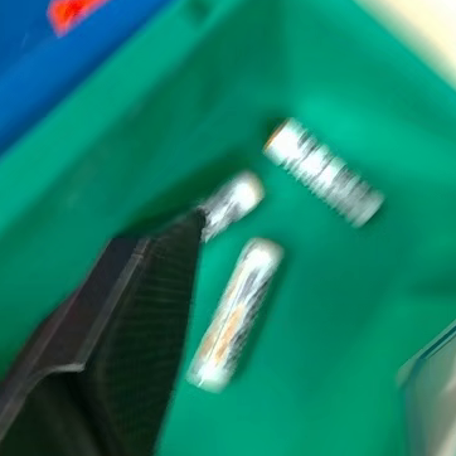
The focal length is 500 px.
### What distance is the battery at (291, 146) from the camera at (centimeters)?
Roughly 19.1 centimeters.

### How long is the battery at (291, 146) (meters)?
Roughly 0.050 meters.

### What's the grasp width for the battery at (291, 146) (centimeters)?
Roughly 1.6 centimeters.

